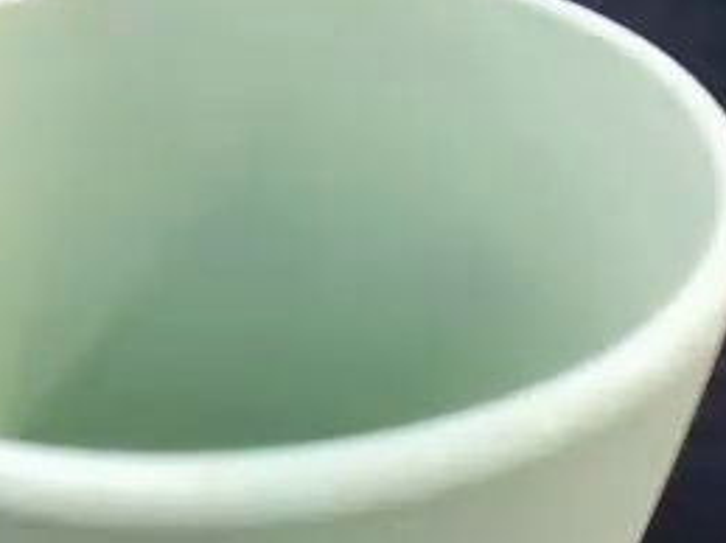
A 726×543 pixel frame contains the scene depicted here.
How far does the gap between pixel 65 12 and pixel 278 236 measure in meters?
0.036

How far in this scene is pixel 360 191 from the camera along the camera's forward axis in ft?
0.377

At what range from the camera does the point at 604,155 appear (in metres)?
0.093

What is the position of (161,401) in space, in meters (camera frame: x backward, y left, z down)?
(-0.127, 0.026, 0.017)

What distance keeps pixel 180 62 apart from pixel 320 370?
4.3 cm

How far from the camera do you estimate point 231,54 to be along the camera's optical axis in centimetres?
11.0

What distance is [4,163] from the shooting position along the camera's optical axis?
0.335 ft

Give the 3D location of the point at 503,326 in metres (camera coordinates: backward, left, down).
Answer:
(-0.110, -0.016, 0.006)

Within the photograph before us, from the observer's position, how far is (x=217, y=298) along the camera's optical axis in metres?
0.122

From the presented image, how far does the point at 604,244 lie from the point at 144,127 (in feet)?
0.170

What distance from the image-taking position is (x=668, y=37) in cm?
57.2

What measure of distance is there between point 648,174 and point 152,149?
0.182 ft

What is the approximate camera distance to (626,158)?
90 mm

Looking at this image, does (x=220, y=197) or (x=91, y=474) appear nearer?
(x=91, y=474)

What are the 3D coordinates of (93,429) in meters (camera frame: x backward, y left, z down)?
(-0.123, 0.034, 0.020)

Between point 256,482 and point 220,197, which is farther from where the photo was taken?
point 220,197

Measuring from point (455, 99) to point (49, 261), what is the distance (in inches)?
1.92

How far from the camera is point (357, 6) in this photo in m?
0.107

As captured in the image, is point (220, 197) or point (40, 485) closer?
point (40, 485)

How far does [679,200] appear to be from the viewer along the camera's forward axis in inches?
3.18

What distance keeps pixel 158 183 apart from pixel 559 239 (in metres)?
0.046
